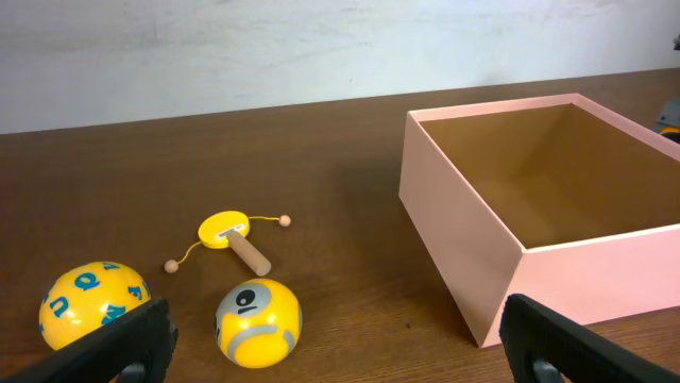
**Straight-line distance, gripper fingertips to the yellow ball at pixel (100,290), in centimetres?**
About 20.5 centimetres

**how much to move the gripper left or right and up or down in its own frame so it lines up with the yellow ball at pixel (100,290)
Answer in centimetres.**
Left: 15.7 centimetres; down: 8.4 centimetres

